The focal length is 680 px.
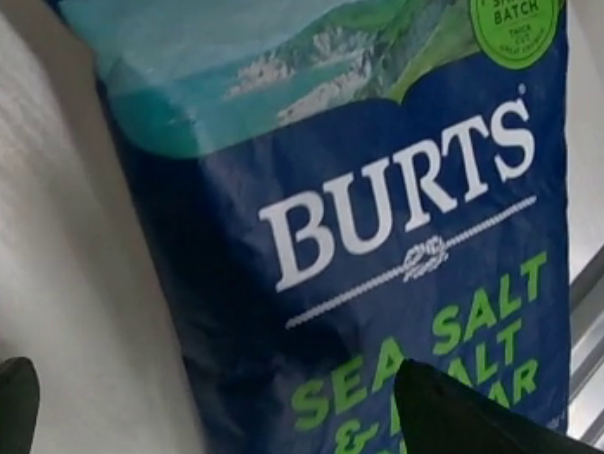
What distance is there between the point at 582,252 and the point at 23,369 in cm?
19.6

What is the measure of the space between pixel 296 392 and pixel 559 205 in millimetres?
90

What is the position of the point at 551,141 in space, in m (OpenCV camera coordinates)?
(0.063, -0.021, 0.181)

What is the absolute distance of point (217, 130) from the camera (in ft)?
0.417

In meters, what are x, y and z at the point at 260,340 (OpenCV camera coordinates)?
(-0.009, 0.024, 0.142)

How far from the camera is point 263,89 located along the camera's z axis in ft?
0.431

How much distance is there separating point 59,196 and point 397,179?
0.074m

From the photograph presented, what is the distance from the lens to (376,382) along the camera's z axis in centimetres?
16.2

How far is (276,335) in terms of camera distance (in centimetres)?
14.2

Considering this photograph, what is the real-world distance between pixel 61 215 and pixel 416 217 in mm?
79

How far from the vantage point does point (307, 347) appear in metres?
0.147

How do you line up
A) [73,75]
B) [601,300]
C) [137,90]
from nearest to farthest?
[137,90], [73,75], [601,300]

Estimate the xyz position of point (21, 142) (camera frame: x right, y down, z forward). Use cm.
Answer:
(-5.9, -1.8, 13.9)

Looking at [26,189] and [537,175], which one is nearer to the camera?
[26,189]

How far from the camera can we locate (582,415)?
267mm

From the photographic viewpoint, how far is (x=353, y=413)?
0.528ft

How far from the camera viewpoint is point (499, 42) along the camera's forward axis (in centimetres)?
16.7

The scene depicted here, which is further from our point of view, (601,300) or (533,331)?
(601,300)

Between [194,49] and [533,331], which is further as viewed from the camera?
[533,331]

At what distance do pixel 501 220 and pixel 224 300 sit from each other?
76mm

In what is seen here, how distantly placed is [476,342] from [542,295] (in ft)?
0.087

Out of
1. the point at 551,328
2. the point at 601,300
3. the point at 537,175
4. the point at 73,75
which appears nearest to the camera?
the point at 73,75

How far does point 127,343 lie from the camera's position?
0.158 m
